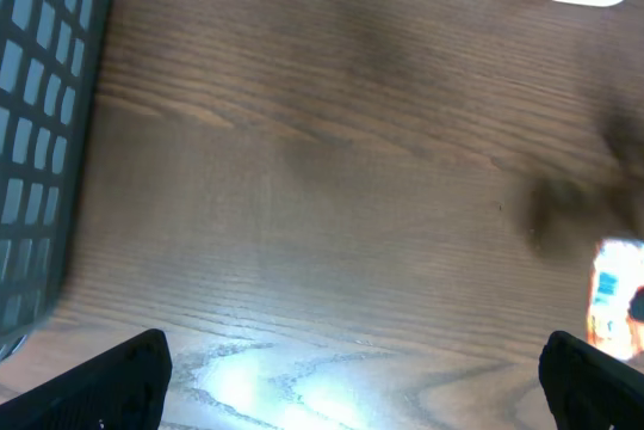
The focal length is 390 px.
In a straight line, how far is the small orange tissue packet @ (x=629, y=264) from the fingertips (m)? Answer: 0.249 metres
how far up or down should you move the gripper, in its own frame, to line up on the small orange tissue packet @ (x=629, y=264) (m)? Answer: 0.072 metres down
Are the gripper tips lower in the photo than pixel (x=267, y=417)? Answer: no
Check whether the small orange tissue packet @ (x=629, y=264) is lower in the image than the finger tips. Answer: no
